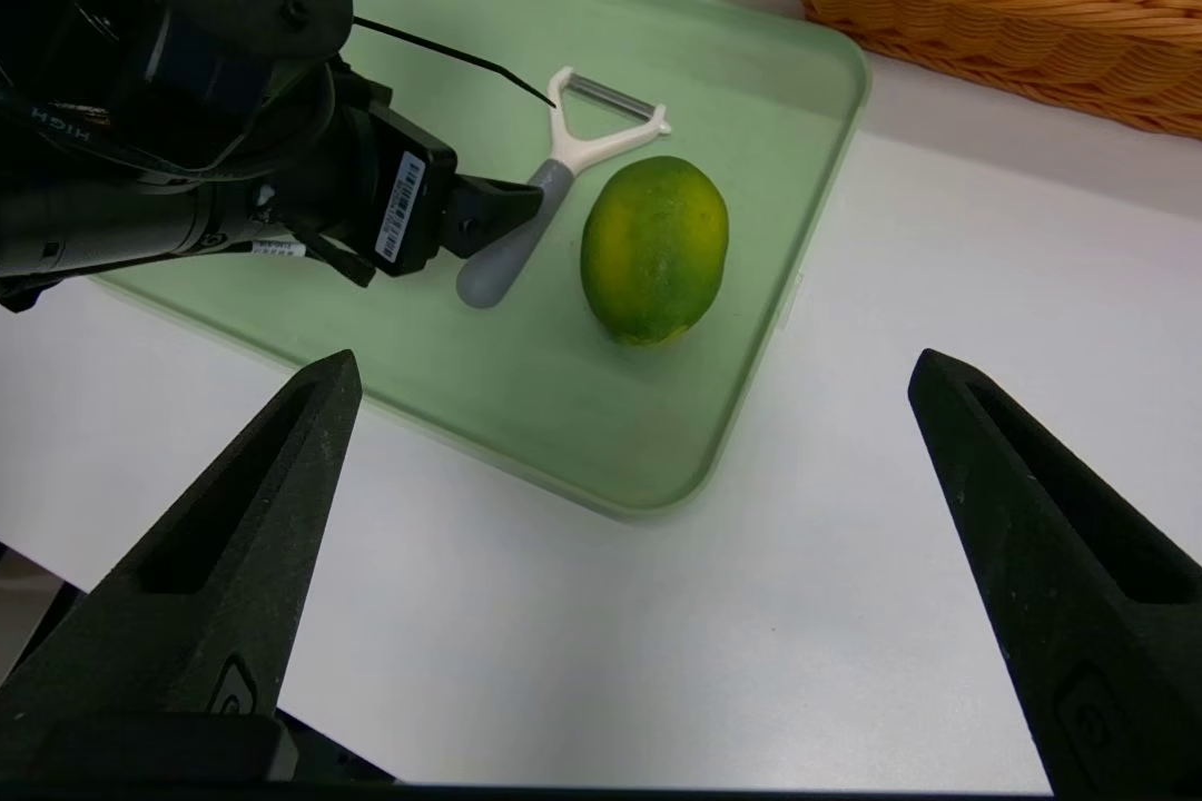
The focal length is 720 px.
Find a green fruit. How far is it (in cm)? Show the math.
Position in the image: (656, 229)
Opposite edges: (637, 344), (669, 157)
Span in pixels = sqrt((669 - 637)^2 + (344 - 157)^2) = 190 px
Real span: about 8.1 cm
Distance from the camera = focal length * real span / span in pixels = 720 * 8.1 / 190 = 30.7 cm
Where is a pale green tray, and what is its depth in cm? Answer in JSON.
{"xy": [595, 415], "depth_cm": 34.0}
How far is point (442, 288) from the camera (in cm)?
37.1
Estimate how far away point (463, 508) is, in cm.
33.9
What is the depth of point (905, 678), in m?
0.292
